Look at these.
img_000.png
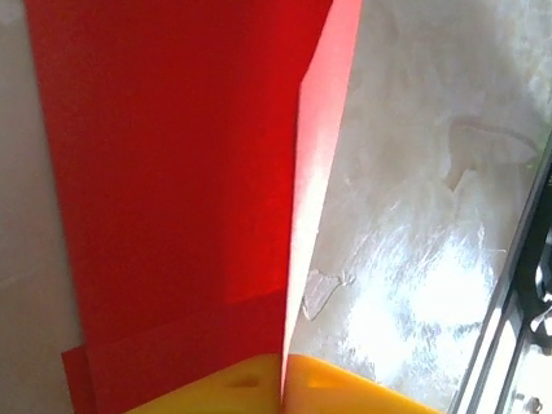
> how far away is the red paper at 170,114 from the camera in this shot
Approx. 101 millimeters.
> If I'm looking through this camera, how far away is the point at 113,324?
Approx. 95 millimeters.
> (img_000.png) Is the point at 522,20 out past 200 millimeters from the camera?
Yes.
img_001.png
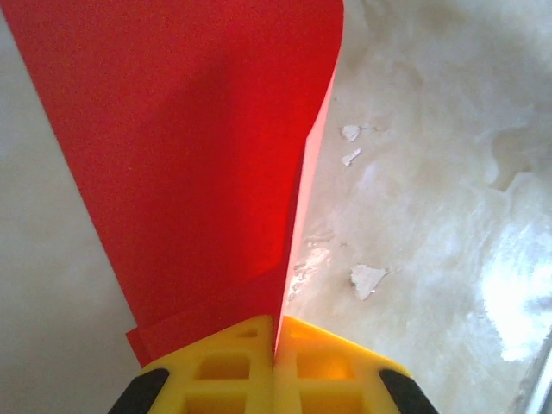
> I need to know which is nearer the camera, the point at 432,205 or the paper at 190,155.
The paper at 190,155.
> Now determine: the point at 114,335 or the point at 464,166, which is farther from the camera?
The point at 464,166.
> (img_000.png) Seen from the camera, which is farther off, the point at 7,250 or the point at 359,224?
The point at 359,224.
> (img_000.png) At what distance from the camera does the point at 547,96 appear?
Approx. 314 millimeters.
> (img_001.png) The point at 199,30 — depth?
Approx. 109 millimeters.
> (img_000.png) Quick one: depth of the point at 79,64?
Approx. 89 millimeters.
